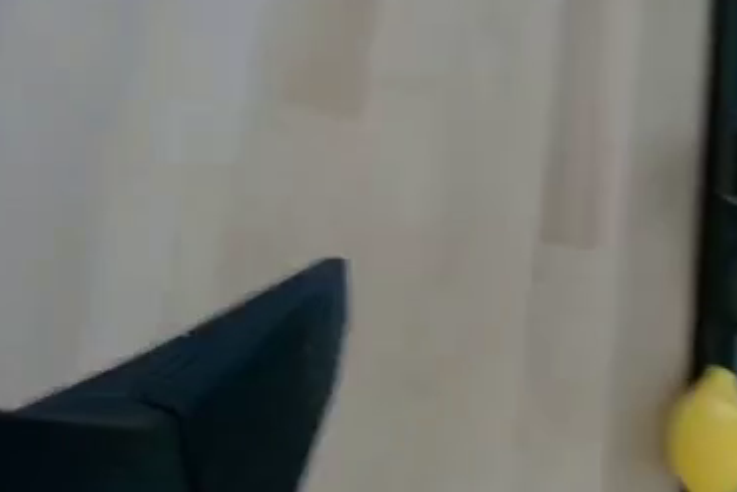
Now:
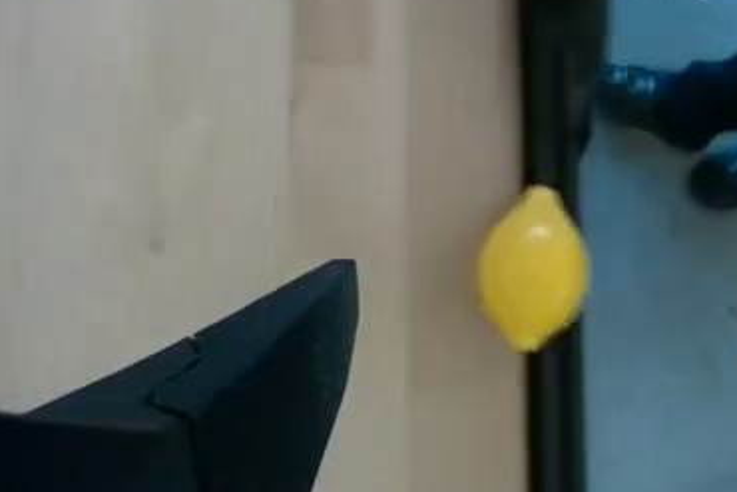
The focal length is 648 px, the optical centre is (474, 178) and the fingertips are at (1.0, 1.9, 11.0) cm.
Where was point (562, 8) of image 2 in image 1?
out of view
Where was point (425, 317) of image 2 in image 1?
[613, 466]
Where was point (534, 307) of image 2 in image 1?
[718, 473]
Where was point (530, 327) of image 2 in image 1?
[713, 490]
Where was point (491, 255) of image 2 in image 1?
[682, 423]
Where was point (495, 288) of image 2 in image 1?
[684, 452]
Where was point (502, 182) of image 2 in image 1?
[681, 356]
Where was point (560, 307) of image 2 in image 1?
out of view
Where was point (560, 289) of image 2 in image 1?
out of view
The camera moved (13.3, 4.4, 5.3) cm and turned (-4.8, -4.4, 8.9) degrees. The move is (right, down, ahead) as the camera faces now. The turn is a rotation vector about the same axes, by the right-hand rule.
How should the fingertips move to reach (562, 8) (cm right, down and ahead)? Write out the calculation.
Match in image 1: out of view, so can't triangulate
Depth ≈ 28.6 cm
Right of the camera = (x - centre x) * depth / focal length = (562 - 474) * 28.6 / 648 = 3.9 cm
Down from the camera = (y - centre y) * depth / focal length = (8 - 178) * 28.6 / 648 = -7.5 cm
From the fingertips = (right, down, depth) - fingertips = (3.9, -7.5, 28.6) - (1.0, 1.9, 11.0) = (2.9, -9.4, 17.6) cm
Would the fingertips close on that exact spot? no
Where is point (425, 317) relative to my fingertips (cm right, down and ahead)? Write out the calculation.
Match in image 1: (613, 466)
Lens distortion: small
Without the rotation = (613, 466) rotated by (4.8, 4.4, -8.9) degrees = (699, 381)
Disparity in x = 699 - 425 = 274 px
Pixels from centre = 699 - 474 = 225 px
Depth = (focal length * move right - pixels from centre * move ahead) / disparity = (648 * 13.3 - 225 * 5.3) / 274 = (8618.4 - 1192.5) / 274 = 7425.9 / 274 = 27.1 cm
Right of the camera = (x - centre x) * depth / focal length = (425 - 474) * 27.1 / 648 = -2.0 cm
Down from the camera = (y - centre y) * depth / focal length = (317 - 178) * 27.1 / 648 = 5.8 cm
From the fingertips = (right, down, depth) - fingertips = (-2.0, 5.8, 27.1) - (1.0, 1.9, 11.0) = (-3.0, 3.9, 16.1) cm
Would the fingertips close on that exact spot? no
